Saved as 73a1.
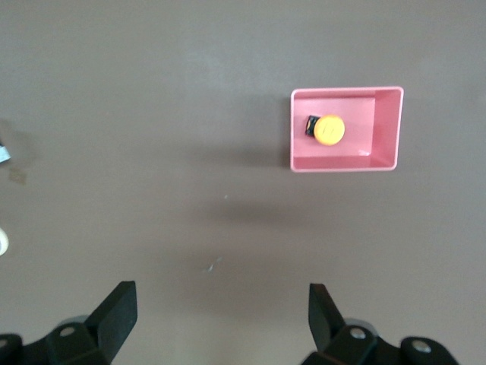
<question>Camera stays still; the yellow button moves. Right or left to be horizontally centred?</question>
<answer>Left.</answer>
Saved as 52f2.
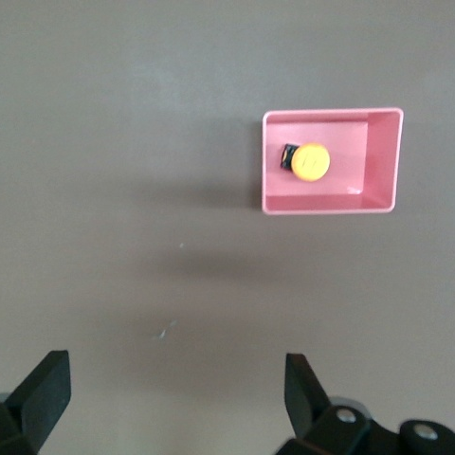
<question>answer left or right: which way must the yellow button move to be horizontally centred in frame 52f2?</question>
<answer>Left.</answer>
